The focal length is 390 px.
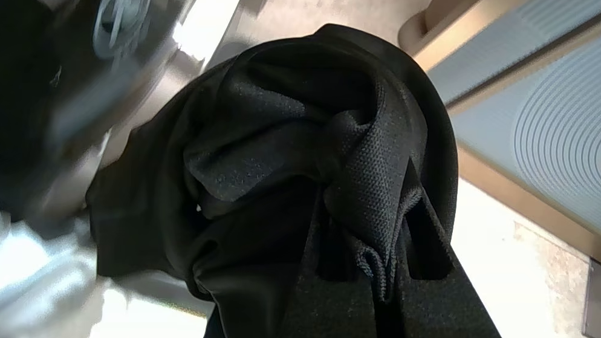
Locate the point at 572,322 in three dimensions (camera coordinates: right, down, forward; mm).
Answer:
(773, 438, 1025)

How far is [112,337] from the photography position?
2.244ft

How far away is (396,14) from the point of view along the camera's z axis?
3.650 ft

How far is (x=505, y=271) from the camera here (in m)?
1.002

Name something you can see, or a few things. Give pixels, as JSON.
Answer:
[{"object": "black garment", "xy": [283, 154]}, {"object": "pale ribbed panel", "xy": [598, 136]}]

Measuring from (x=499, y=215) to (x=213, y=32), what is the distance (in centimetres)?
93.1

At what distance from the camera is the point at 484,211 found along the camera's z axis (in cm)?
103.0

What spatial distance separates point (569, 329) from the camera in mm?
1018

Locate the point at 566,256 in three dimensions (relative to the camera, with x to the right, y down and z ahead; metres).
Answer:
(0.793, 0.262, 1.082)

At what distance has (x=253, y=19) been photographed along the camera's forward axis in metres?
0.952

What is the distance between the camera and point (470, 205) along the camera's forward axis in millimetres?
1018

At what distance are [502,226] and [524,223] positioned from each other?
88 mm

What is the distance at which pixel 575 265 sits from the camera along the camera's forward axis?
108.4 centimetres
